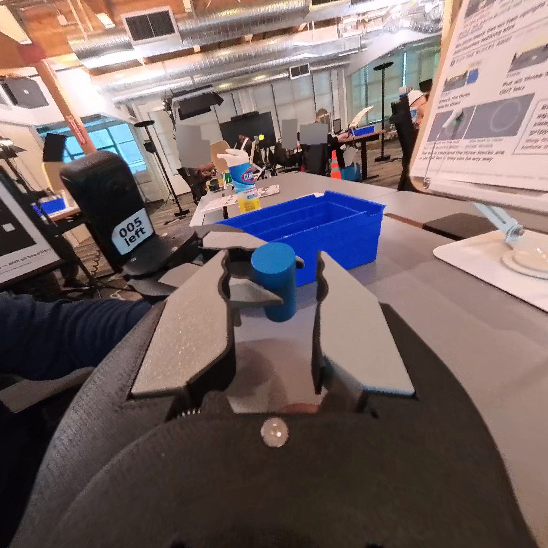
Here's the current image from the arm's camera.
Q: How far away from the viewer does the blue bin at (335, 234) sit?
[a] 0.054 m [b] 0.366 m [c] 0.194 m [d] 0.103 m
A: [b] 0.366 m
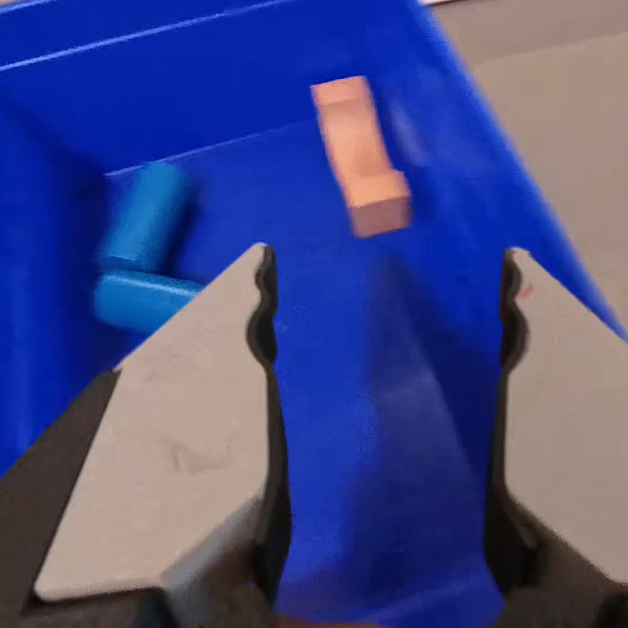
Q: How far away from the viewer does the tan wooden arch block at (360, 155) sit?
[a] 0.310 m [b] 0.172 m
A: [a] 0.310 m
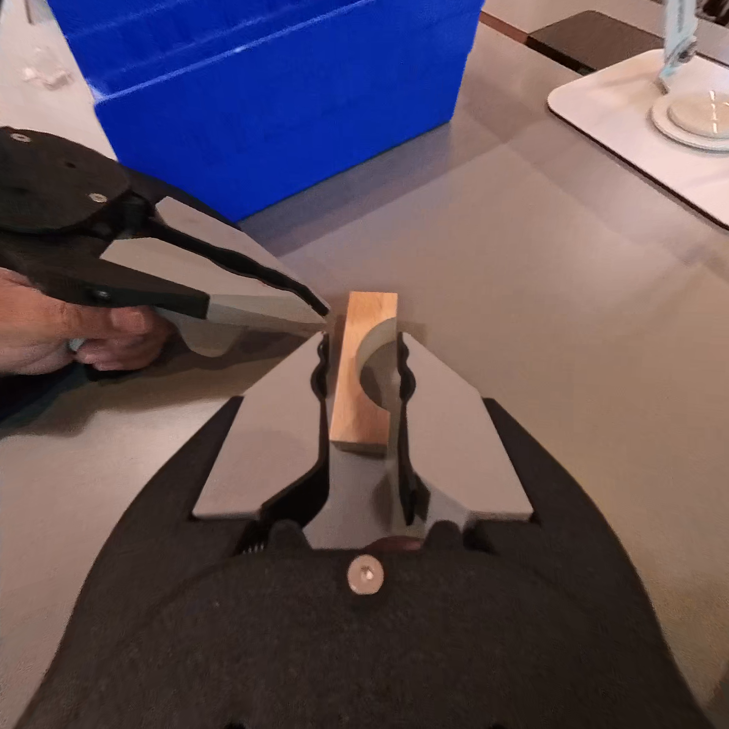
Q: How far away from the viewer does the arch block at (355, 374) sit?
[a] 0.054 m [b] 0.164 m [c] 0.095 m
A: [b] 0.164 m
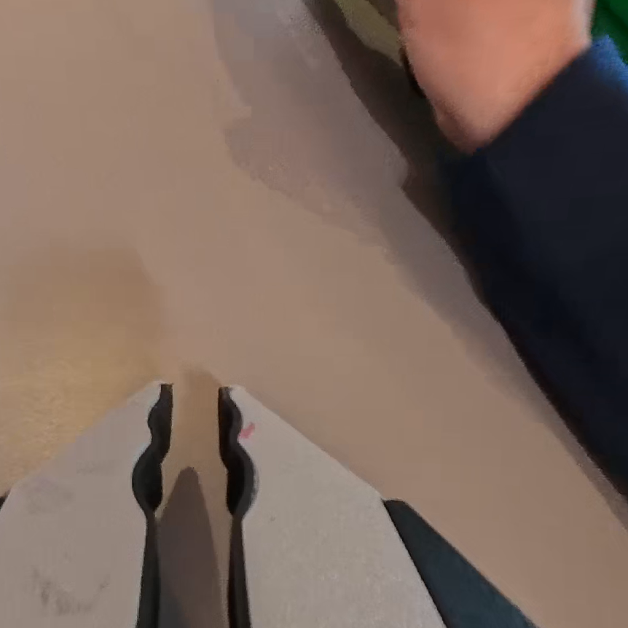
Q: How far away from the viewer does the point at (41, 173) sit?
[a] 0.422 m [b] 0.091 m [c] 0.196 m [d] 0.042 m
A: [c] 0.196 m
